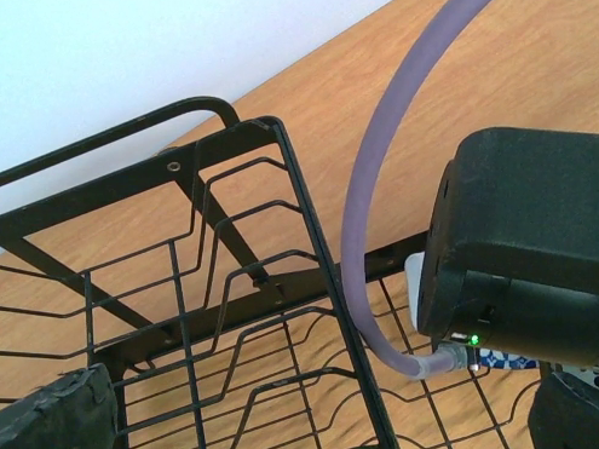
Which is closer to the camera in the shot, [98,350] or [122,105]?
[98,350]

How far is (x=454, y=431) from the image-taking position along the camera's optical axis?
1.153 ft

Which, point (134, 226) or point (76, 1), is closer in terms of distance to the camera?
point (76, 1)

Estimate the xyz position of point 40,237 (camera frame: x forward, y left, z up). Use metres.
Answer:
(0.544, 0.292, -0.015)

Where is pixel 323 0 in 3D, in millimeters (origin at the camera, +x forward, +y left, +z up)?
(561, -29, 265)

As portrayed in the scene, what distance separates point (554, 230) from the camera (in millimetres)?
104

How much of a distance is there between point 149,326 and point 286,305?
0.11 metres

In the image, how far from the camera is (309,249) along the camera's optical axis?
1.502ft

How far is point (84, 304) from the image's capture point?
0.48m

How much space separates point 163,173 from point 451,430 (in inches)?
11.18

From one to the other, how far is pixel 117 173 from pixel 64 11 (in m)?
0.28

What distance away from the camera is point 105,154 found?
54.8 centimetres

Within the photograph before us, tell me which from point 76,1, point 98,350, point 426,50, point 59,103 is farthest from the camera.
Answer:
point 59,103

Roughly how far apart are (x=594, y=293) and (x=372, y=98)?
1.491ft

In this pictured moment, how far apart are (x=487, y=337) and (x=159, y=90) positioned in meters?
0.48

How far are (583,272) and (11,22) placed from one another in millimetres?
466

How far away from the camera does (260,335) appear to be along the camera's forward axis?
40.7 centimetres

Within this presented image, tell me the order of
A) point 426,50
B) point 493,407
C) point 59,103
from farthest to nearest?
point 59,103, point 493,407, point 426,50

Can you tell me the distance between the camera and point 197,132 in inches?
22.68

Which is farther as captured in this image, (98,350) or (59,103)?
(59,103)

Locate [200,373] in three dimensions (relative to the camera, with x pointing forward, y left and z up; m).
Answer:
(0.410, 0.085, -0.129)

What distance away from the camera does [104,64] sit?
0.47m

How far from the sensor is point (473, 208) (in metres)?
0.11
